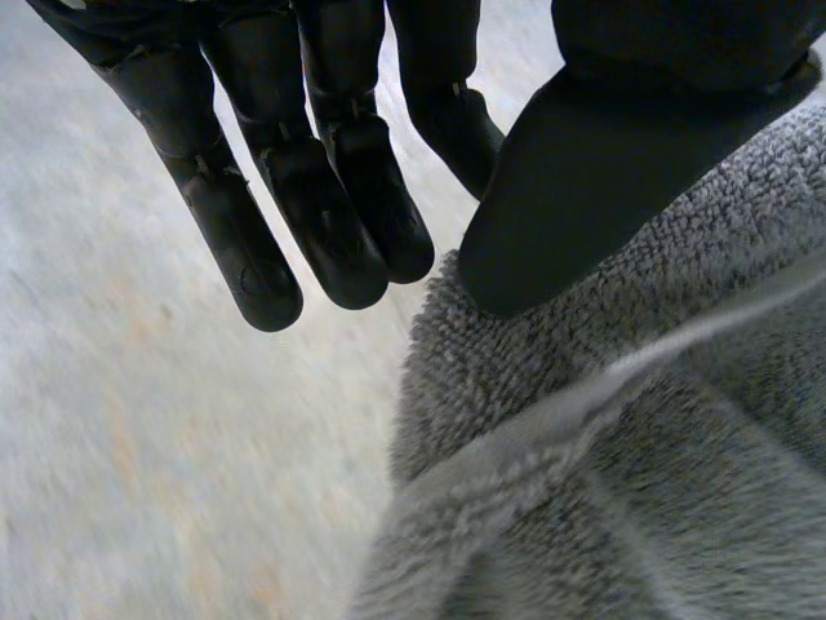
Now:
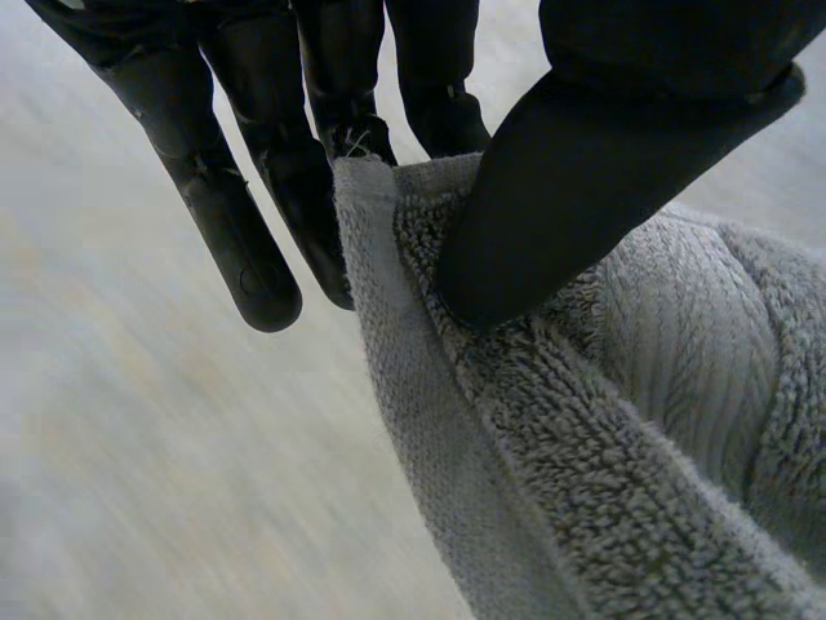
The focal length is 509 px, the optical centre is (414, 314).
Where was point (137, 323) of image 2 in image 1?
[206, 520]
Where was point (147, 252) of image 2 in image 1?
[228, 445]
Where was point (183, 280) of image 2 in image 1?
[257, 477]
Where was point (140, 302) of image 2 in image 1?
[212, 498]
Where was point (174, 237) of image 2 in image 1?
[255, 430]
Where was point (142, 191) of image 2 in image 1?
[233, 383]
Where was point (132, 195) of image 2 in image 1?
[223, 386]
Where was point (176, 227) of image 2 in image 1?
[258, 420]
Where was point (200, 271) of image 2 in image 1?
[274, 468]
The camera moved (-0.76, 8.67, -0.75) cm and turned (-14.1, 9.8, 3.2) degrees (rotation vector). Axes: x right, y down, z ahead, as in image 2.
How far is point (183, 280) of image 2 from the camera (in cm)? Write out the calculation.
Same point in image 1: (257, 477)
Lens distortion: small
With the camera's turn undone = (257, 477) rotated by (14.1, -9.8, -3.2) degrees = (172, 364)
Parallax in y = 364 - 280 = 84 px
Pixels from centre = 364 - 314 = 50 px
Depth = (focal length * move down - pixels from centre * move ahead) / parallax = (509 * 8.67 - 50 * (-0.75)) / 84 = (4413.03 - (-37.5)) / 84 = 4450.53 / 84 = 53.0 cm
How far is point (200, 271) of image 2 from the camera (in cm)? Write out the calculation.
Same point in image 1: (274, 468)
Lens distortion: small
With the camera's turn undone = (274, 468) rotated by (14.1, -9.8, -3.2) degrees = (189, 353)
Parallax in y = 353 - 271 = 82 px
Pixels from centre = 353 - 314 = 39 px
Depth = (focal length * move down - pixels from centre * move ahead) / parallax = (509 * 8.67 - 39 * (-0.75)) / 82 = (4413.03 - (-29.25)) / 82 = 4442.28 / 82 = 54.2 cm
